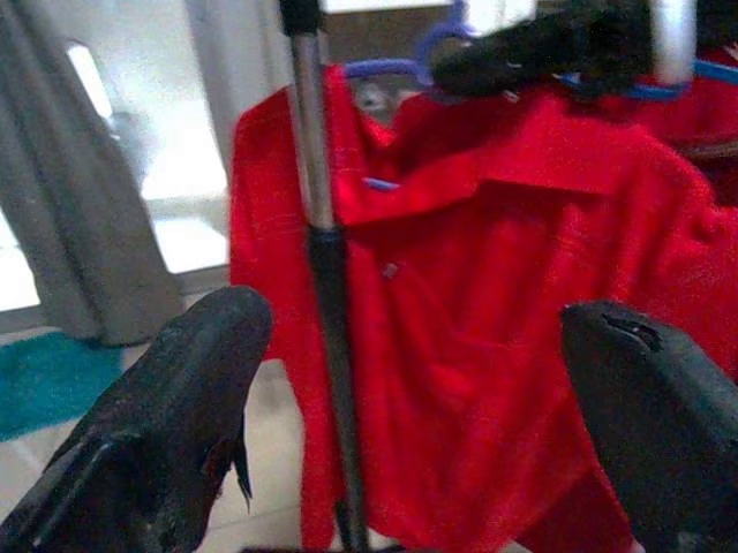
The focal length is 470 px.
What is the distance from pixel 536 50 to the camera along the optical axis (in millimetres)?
234

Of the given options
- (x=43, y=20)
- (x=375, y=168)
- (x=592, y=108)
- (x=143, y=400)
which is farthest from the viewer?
(x=43, y=20)

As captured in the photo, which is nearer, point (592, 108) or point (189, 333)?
point (189, 333)

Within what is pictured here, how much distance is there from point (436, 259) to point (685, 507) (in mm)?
295

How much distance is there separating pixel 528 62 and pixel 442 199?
9.4cm

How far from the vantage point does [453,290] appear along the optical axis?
0.363 meters

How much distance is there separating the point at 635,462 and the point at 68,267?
1.165 metres

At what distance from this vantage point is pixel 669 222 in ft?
0.852

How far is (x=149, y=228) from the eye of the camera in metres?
1.063

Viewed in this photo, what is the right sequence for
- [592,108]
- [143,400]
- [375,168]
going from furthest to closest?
1. [375,168]
2. [592,108]
3. [143,400]

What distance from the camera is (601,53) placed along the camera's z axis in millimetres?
222

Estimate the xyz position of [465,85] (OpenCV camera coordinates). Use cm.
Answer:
(5.1, -10.9, 26.5)

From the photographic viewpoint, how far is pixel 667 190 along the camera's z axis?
0.256 meters

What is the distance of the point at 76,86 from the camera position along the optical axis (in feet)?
2.786

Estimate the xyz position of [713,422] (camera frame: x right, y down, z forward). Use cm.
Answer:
(4.5, 1.9, 6.3)

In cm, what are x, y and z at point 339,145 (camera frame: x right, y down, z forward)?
(-2.5, -9.4, 33.3)

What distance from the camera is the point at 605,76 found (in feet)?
0.752

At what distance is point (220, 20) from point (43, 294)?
2.317 feet

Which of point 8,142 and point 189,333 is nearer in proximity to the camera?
point 189,333

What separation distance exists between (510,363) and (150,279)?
98.9cm

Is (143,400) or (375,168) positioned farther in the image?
(375,168)

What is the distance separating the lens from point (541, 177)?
268 millimetres

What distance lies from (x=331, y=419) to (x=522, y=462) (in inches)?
7.34
